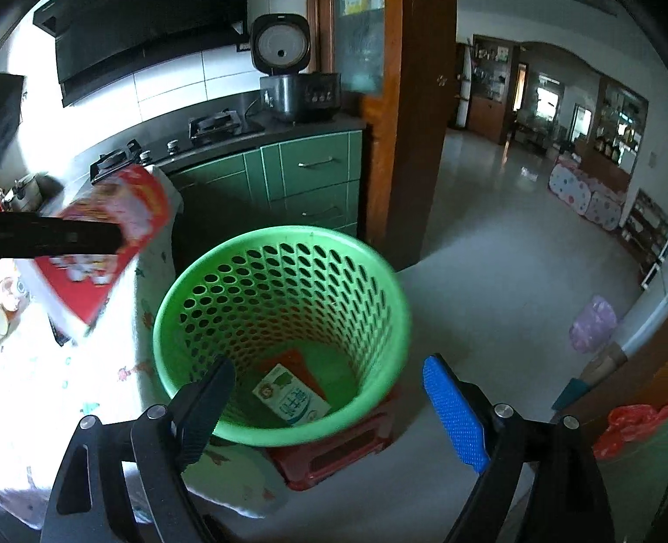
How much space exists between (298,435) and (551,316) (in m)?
1.614

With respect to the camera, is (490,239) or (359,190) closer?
(359,190)

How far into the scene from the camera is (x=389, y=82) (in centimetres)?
74.8

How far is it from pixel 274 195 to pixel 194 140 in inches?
14.96

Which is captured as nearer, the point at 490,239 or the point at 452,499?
the point at 452,499

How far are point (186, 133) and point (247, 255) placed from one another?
990 millimetres

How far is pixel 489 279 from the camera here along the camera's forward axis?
135.8 centimetres

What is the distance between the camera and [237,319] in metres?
0.388

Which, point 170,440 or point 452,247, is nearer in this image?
point 170,440

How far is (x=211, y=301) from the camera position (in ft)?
1.095

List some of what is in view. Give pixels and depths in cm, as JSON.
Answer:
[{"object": "green perforated basket", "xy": [280, 294], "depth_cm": 41.6}, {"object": "green-and-white carton", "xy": [291, 401], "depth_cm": 37.0}]

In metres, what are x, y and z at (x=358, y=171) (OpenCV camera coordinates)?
(0.098, -0.402, 1.028)

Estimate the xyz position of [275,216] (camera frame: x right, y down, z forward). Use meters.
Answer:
(-0.219, -0.209, 0.978)

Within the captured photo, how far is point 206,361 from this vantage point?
31.0 cm

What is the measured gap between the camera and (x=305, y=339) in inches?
19.09

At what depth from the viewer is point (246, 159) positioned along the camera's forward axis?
2.574ft

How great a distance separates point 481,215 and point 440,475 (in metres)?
1.830

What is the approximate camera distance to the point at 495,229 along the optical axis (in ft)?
5.695
